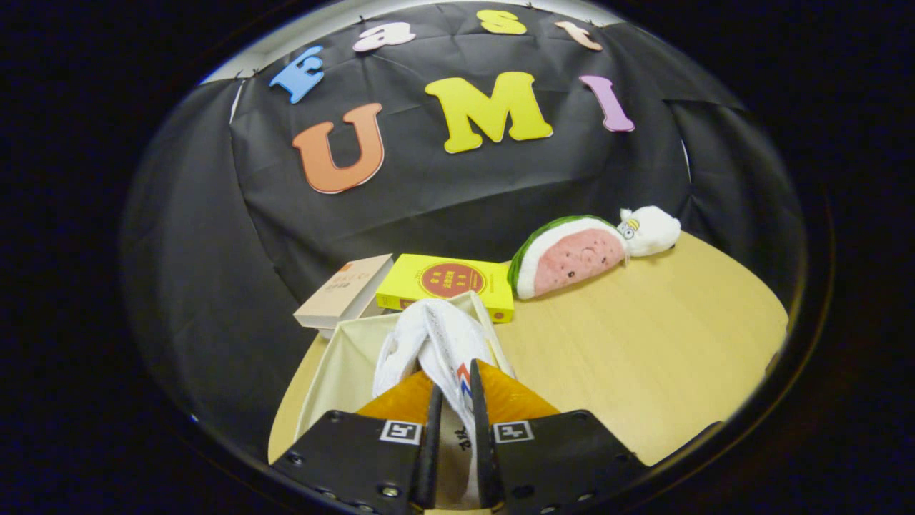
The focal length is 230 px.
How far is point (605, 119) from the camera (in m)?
0.555
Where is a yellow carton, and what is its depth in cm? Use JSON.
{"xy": [424, 276], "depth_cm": 48.3}
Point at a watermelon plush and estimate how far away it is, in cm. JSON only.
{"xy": [576, 247], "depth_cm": 42.3}
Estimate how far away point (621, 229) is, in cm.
50.6
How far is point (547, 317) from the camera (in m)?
0.404
